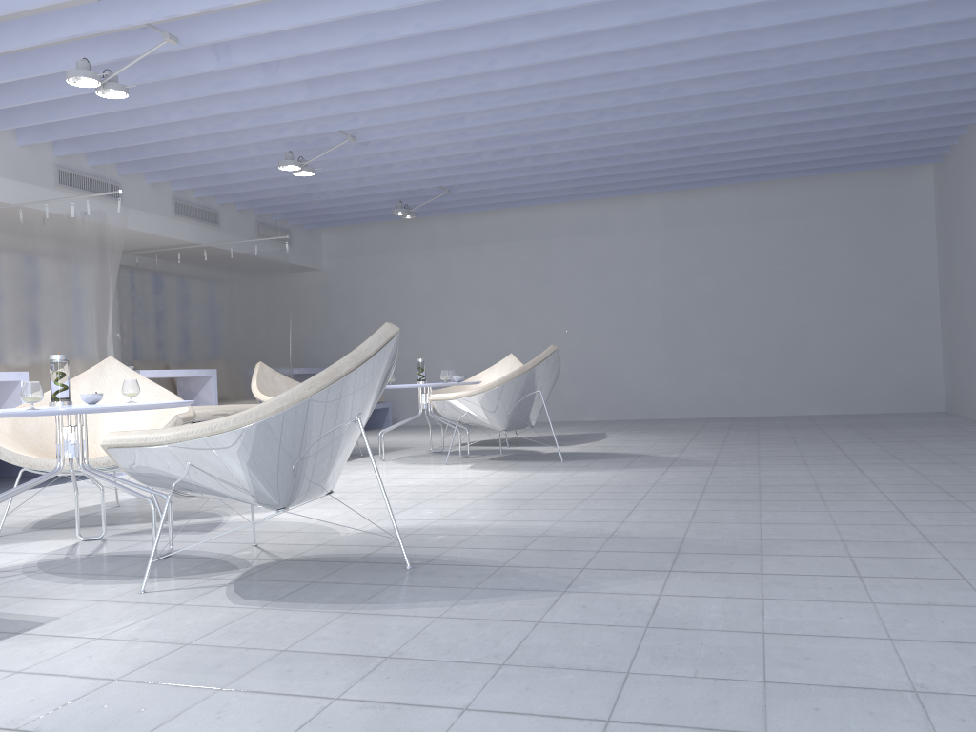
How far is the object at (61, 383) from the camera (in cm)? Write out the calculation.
Opposite edges: (59, 353), (61, 405)
Actual size ≈ 18.4 cm
Size in pixels = √((61 − 59)² + (405 − 353)²) = 52 px
Focal length ≈ 850 px
Depth = focal length × actual size / size in pixels = 850 × 18.4 / 52 = 300.8 cm
